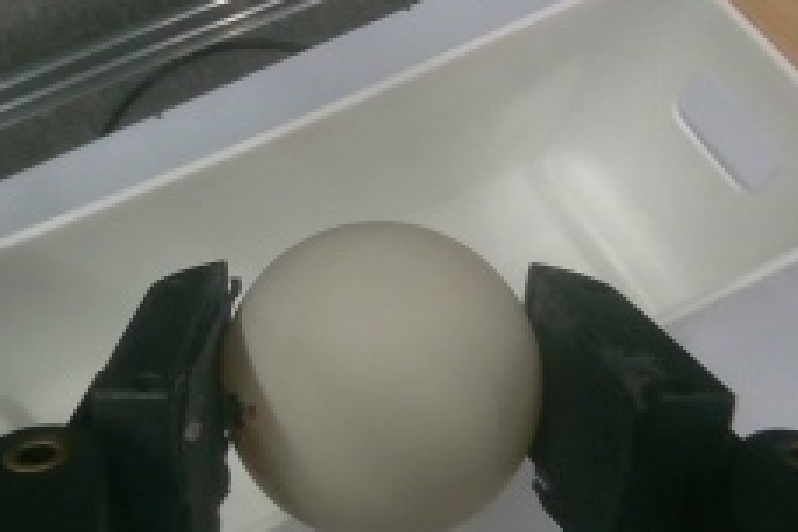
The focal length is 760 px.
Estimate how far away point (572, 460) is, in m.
0.084
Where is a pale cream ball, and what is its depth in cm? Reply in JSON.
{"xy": [379, 348], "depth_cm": 8.4}
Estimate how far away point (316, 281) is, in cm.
9.0
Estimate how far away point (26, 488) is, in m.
0.065
